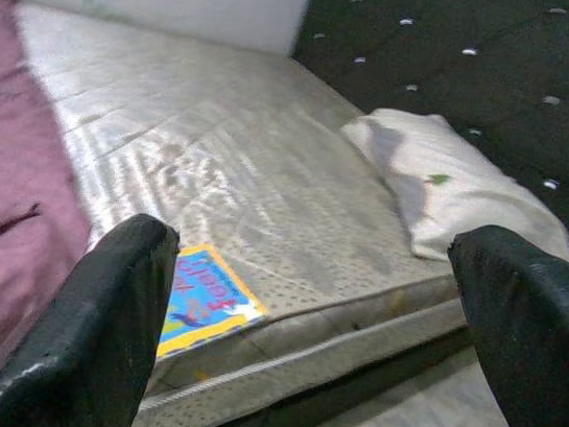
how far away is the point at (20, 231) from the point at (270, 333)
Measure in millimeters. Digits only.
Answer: 324
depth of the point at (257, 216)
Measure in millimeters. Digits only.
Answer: 776
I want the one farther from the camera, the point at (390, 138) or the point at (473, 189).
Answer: point at (390, 138)
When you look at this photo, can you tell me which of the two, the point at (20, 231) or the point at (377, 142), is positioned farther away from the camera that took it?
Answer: point at (377, 142)
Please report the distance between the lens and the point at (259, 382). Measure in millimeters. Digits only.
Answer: 594
